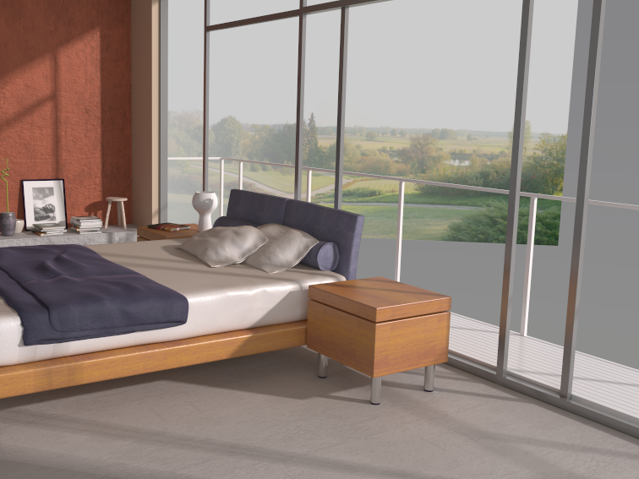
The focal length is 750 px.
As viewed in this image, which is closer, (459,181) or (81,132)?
(81,132)

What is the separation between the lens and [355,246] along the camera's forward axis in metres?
4.89

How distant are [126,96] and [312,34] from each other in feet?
54.9

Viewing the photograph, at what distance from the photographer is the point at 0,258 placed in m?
4.78

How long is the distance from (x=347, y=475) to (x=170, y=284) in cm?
164

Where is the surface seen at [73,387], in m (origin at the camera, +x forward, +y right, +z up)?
(4.23, -1.40, -0.84)

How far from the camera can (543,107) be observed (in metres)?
24.3

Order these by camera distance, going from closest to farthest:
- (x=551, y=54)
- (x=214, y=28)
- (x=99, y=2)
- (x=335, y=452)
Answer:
(x=335, y=452)
(x=214, y=28)
(x=99, y=2)
(x=551, y=54)

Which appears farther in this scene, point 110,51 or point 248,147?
point 248,147

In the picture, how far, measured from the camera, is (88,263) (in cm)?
473

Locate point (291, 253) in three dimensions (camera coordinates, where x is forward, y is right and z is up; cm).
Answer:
(493, -19, -9)

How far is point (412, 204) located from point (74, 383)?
2182cm

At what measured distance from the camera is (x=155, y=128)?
8193 mm

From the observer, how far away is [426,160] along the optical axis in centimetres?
2479

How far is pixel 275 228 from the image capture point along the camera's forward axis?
5.25 metres

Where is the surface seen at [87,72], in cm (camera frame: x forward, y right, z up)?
(823, -258, 186)

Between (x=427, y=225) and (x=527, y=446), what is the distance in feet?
70.9

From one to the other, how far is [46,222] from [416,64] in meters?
18.2

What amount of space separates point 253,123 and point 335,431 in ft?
71.6

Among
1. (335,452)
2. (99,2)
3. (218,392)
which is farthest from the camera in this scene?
(99,2)

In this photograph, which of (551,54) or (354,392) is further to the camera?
(551,54)

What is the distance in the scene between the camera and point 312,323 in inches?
176

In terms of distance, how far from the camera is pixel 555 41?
944 inches
